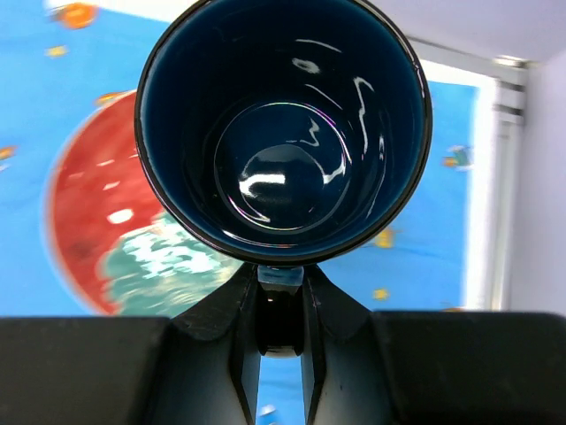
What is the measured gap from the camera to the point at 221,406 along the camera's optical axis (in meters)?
0.063

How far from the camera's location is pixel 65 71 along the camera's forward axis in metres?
0.315

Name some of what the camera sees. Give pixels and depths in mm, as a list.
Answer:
- dark blue mug (284, 133): 155 mm
- plate (87, 239): 283 mm

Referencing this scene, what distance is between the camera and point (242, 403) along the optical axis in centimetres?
7.4

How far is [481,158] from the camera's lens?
356mm

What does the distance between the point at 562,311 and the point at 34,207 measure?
0.473 meters

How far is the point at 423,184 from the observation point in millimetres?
341

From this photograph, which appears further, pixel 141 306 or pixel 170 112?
pixel 141 306

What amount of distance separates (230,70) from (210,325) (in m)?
0.098

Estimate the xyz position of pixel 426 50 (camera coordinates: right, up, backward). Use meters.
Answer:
(0.159, 0.173, -0.374)

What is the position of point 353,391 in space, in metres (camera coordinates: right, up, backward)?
(0.009, -0.023, -0.044)

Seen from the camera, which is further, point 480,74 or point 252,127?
point 480,74

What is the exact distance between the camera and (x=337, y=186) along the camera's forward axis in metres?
0.153

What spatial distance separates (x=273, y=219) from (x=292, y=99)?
53 mm

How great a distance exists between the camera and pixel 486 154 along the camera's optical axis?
14.10 inches

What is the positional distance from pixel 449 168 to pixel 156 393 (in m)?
0.368

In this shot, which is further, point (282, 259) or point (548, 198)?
point (548, 198)

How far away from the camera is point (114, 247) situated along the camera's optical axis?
11.36 inches
